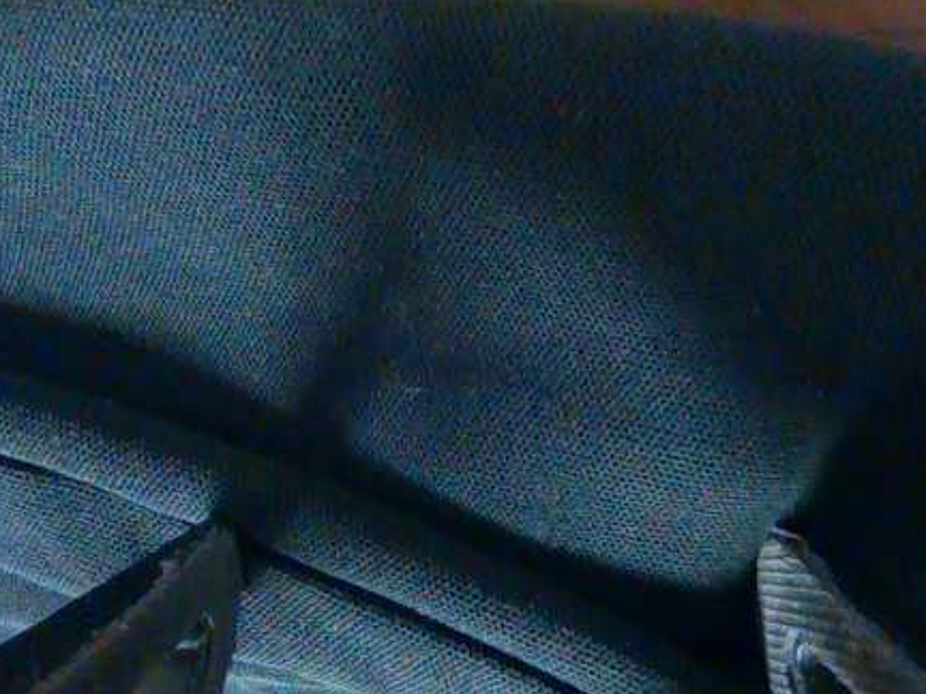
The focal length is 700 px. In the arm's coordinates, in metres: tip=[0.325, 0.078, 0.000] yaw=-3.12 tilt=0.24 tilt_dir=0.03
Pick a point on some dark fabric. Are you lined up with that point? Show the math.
Dark fabric: at (509, 290)
Where the gripper would land: (497, 577)
Error right in the picture ≈ 0.000 m
Error up in the picture ≈ 0.039 m
Picture right, in the arm's axes = (cos(yaw), sin(yaw)) = (cos(-3.12), sin(-3.12)) = (-1.000, -0.022)
Picture up, in the arm's axes = (-sin(yaw), cos(yaw)) = (0.022, -1.000)
Move = error right * picture right + error up * picture up = 0.000 * (-1.000, -0.022) + 0.039 * (0.022, -1.000) = (0.001, -0.039) m
New position = tip + move = (0.325, 0.078) + (0.001, -0.039) = (0.326, 0.039) m
Distance to move = sqrt(0.001^2 + (-0.039)^2) = 0.039 m
Lined up (within 0.02 m)? 0.039 >= 0.02, so no
